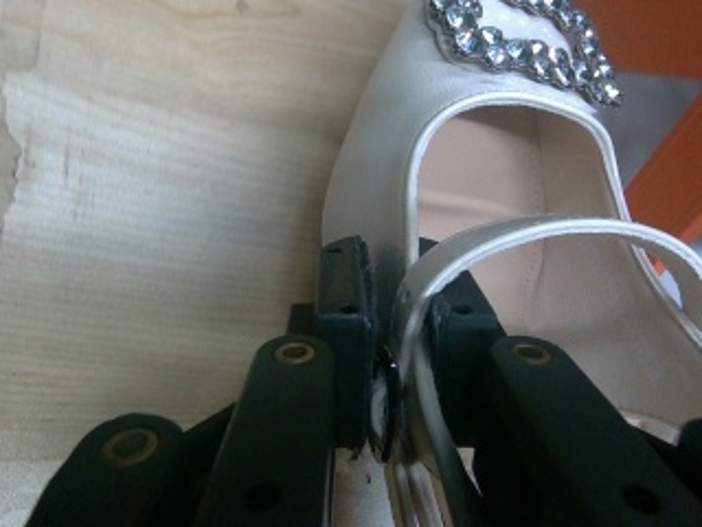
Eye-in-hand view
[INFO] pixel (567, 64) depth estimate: 6.5 in.
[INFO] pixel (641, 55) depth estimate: 7.3 in.
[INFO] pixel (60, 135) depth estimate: 5.2 in.
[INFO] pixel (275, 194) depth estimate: 6.1 in.
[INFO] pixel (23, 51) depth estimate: 5.3 in.
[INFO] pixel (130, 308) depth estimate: 5.2 in.
